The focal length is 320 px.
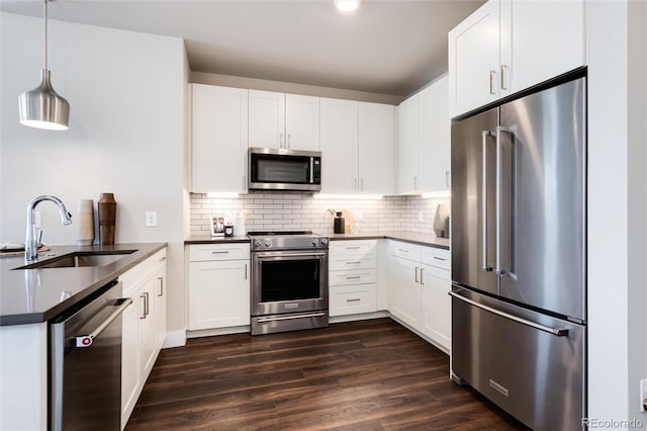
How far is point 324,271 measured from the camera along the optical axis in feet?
10.9

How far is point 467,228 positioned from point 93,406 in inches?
81.6

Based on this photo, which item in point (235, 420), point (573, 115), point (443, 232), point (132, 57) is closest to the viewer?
point (573, 115)

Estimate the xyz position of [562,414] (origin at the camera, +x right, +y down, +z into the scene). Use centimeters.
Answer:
(112, 93, 150)

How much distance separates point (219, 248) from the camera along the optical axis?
10.1 feet

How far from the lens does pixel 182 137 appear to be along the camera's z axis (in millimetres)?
2852

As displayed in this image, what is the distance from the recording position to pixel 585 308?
1.41 metres

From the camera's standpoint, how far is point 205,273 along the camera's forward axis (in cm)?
303

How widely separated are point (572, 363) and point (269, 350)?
2.13 metres

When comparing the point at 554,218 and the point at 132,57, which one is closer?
the point at 554,218

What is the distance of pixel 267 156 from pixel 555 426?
9.80ft

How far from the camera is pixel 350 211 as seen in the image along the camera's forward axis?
13.4 ft

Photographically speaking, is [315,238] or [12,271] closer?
[12,271]

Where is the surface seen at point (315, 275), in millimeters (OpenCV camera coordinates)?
(-78, 622, 3324)

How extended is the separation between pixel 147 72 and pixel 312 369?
9.26ft

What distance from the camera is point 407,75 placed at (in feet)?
12.0

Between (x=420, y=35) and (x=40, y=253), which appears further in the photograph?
(x=420, y=35)

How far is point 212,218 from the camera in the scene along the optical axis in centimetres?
357

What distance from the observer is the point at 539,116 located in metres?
1.59

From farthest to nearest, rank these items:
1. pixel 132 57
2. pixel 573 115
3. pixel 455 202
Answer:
pixel 132 57 → pixel 455 202 → pixel 573 115

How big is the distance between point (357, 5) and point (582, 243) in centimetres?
208

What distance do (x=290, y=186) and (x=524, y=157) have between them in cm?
226

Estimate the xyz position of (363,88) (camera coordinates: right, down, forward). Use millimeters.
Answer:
(506, -1606, 4070)
